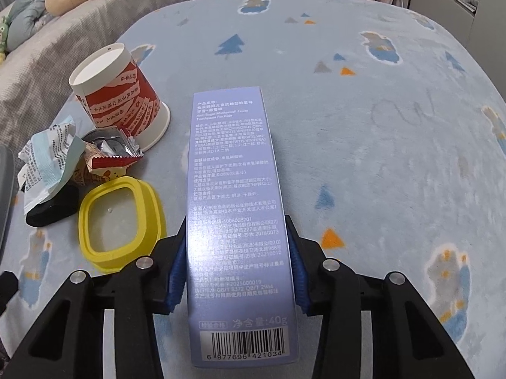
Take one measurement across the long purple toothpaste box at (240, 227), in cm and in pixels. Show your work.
Actual size ≈ 4.2 cm
Opposite edges: (186, 232), (285, 224)
Size in the image = √((285 − 186)² + (232 − 224)²) = 99 px
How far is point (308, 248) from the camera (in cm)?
8.6
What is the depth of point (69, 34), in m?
0.448
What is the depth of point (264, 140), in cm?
11.7
